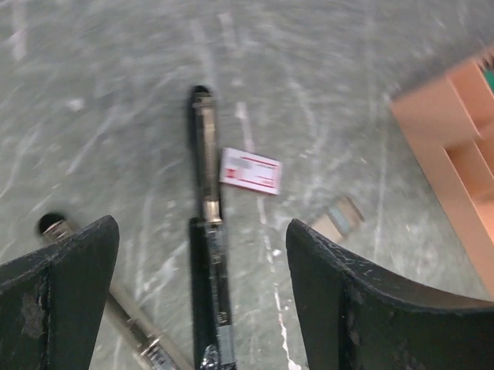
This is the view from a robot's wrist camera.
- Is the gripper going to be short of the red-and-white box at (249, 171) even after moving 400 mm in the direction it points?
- No
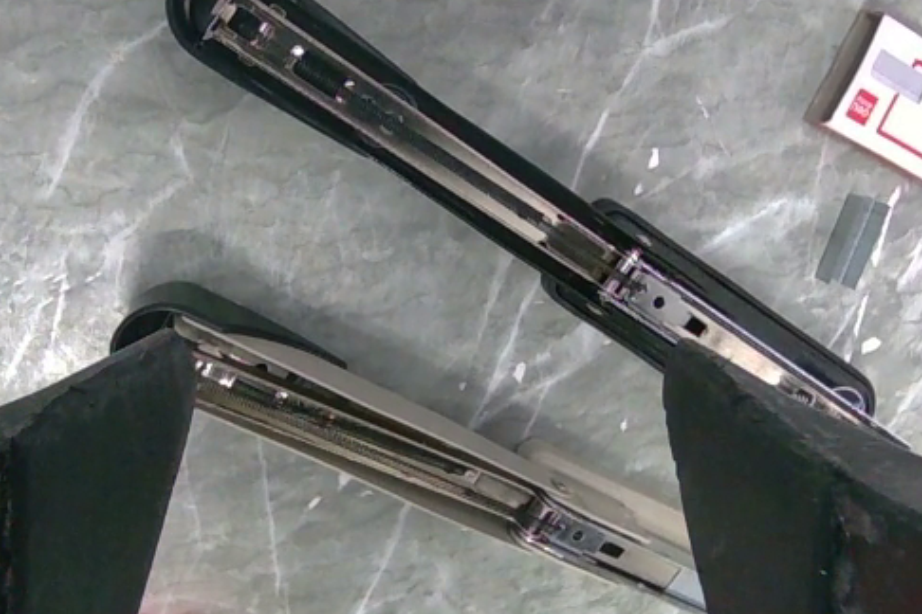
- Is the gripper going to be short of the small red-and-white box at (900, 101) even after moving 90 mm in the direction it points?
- Yes
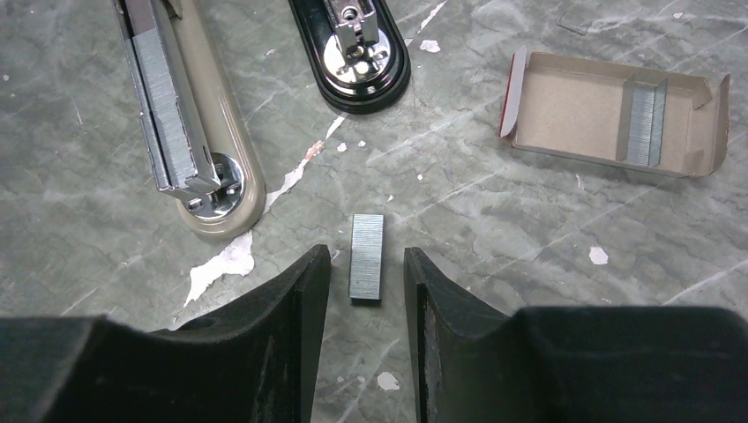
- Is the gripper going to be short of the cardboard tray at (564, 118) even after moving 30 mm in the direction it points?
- Yes
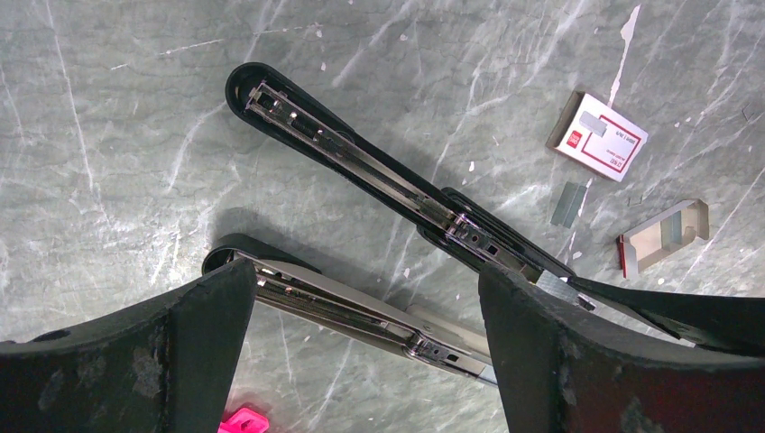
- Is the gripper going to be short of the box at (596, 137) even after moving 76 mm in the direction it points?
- Yes
